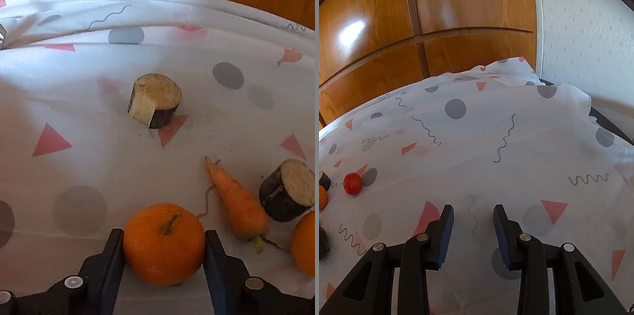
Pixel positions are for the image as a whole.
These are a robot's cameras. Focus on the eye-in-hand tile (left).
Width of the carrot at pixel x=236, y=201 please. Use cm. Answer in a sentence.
Side to side, the width of the carrot at pixel x=236, y=201 is about 1.9 cm.
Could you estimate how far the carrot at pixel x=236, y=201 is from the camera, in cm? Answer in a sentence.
As far as I can tell, the carrot at pixel x=236, y=201 is 13.5 cm from the camera.
